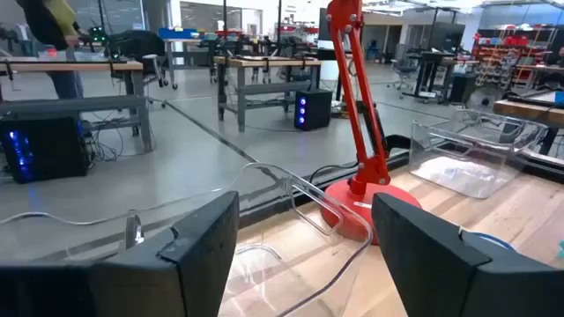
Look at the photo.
[request] If I'm looking through this camera, how far away is pixel (197, 296)? I need it in feet. Just the number.
[reply] 0.2
[request] Pixel (207, 83) is how far from the camera? I need it in feet. Just the number.
[reply] 16.2
[request] Quick check: how far is pixel (49, 190) from pixel (46, 165)? I need it in feet. Just the number.
[reply] 0.8
[request] What's the camera's distance to pixel (45, 205)? I need it in feet. Just the number.
[reply] 6.5
[request] Depth ordering question: pixel (62, 231) in front of pixel (316, 119) relative to the camera? Return a boolean.
[reply] true
[request] What's the camera depth reading for pixel (49, 190)? I need it in feet. Just the number.
[reply] 7.1
[request] What's the range from the camera to pixel (46, 165)? I need it in feet. Just the number.
[reply] 7.4
[request] Pixel (197, 296) from pixel (62, 231), distance? I need it in feet. Just the number.
[reply] 7.2
